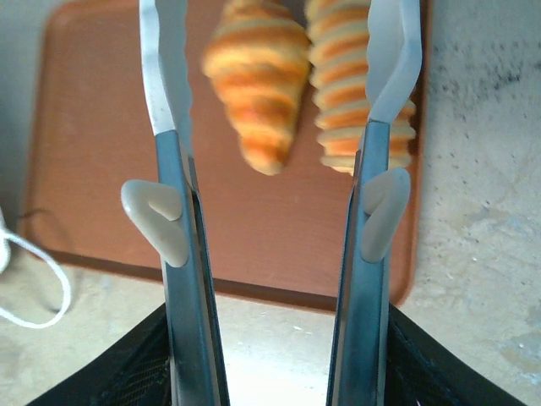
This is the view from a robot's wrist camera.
Asked which side of the ridged loaf the croissant is on, which answer would be the truth, right or left?
Left
If a push sent the ridged loaf sliding away from the croissant, which direction would it head from the camera's viewpoint, right or left?
Right
